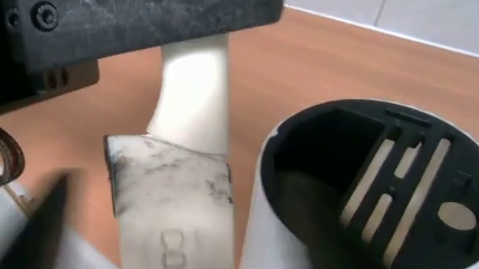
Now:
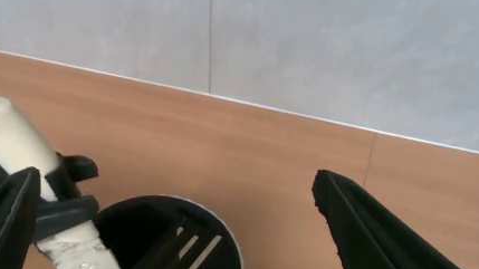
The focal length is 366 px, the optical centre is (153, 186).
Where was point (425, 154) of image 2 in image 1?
out of view
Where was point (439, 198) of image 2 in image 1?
out of view
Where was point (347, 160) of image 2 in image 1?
out of view
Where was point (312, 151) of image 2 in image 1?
out of view
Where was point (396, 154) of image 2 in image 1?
out of view
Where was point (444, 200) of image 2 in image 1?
out of view
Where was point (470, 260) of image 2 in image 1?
out of view
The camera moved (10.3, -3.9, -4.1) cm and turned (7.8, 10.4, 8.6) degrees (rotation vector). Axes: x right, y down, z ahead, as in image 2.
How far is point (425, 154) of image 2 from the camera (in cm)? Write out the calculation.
Match in image 1: out of view, so can't triangulate
Depth by eye ≈ 53.1 cm
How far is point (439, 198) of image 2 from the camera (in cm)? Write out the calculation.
Match in image 1: out of view, so can't triangulate
Depth by eye ≈ 47.7 cm
